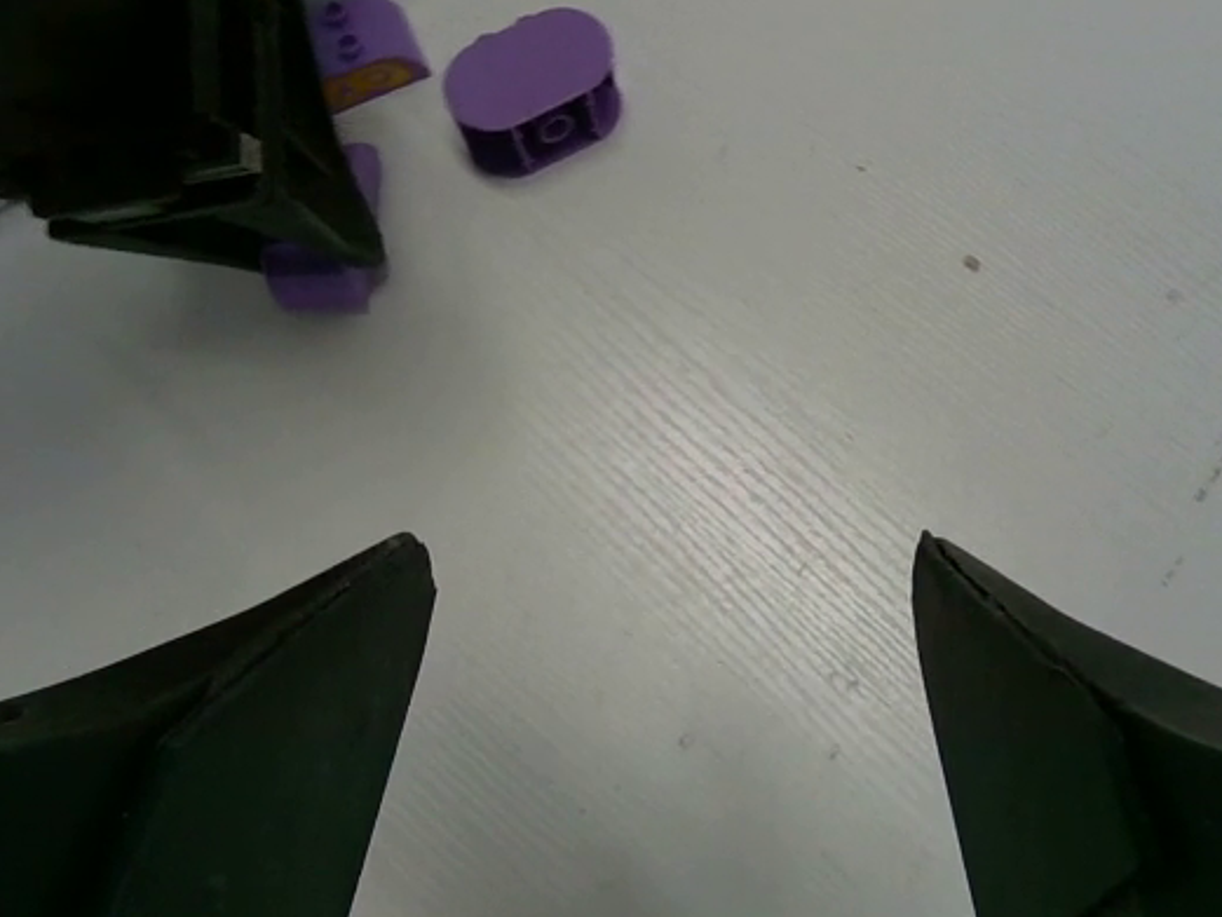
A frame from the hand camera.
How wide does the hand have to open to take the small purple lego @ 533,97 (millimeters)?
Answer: About 59 mm across.
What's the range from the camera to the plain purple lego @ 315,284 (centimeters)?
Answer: The depth is 31.9 cm.
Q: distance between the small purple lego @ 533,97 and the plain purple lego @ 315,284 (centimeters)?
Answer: About 10.1 cm, straight-line.
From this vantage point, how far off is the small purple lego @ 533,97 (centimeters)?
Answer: 32.2 cm or so.
